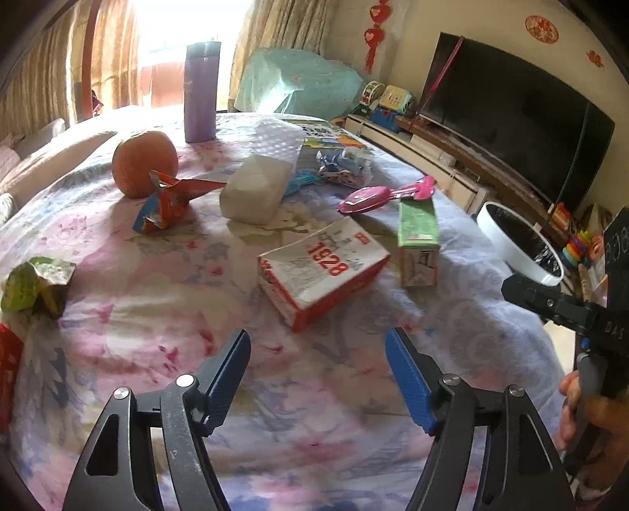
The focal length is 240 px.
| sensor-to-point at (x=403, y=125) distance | 132.5 centimeters |
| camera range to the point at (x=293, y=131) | 25.9 centimeters |
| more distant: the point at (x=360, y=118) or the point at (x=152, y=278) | The point at (x=360, y=118) |
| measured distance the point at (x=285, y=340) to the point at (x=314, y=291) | 4.4 centimeters |
